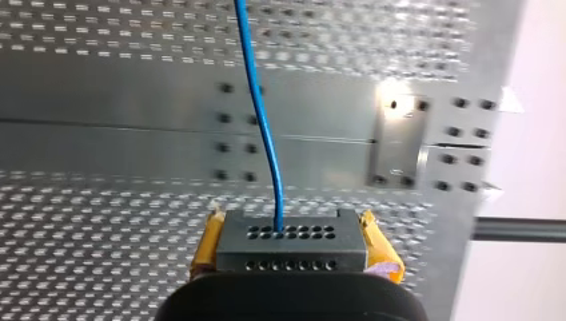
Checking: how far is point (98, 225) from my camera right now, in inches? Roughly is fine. About 17 inches
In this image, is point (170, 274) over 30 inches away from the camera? No
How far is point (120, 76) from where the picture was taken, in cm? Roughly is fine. About 39 centimetres
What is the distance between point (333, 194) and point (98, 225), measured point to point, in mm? About 253 millimetres
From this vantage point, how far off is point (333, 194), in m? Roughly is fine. About 0.44 metres
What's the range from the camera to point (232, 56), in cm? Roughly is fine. About 39 centimetres
